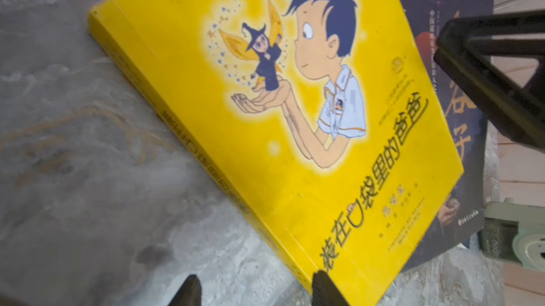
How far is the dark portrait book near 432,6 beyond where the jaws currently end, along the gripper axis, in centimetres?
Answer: 16.5 centimetres
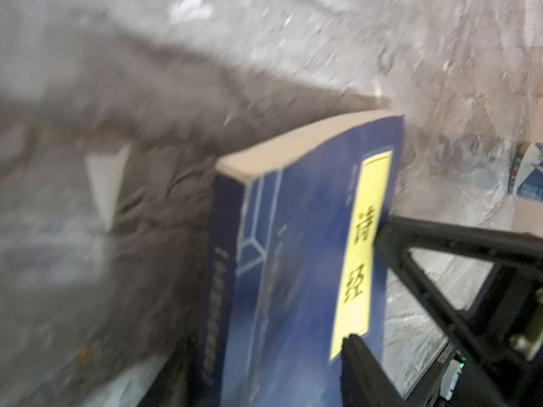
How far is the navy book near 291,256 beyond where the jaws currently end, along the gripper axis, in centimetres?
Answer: 1.1 centimetres
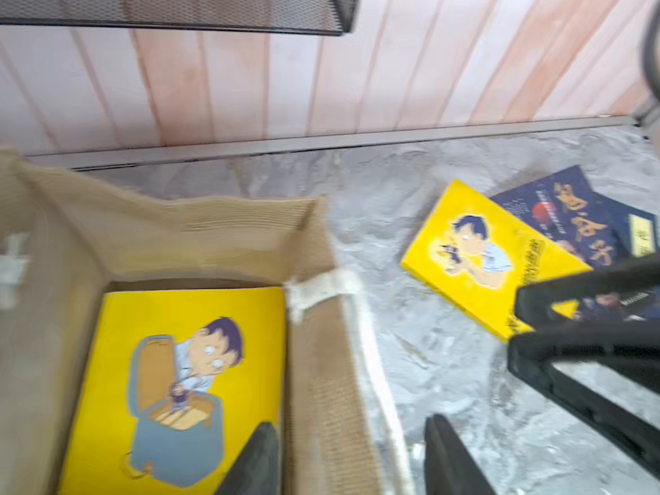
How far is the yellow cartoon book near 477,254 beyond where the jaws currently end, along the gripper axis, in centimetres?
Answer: 35.8 centimetres
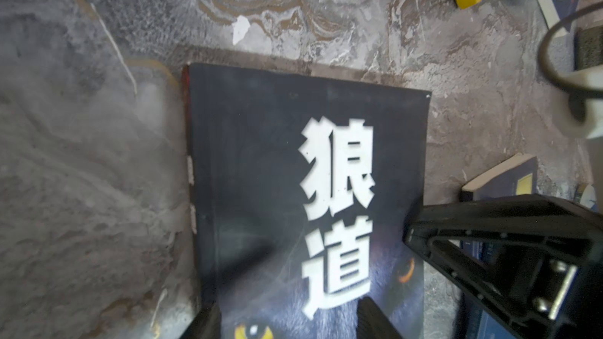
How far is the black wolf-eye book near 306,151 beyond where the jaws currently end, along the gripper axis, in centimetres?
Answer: 4.6 centimetres
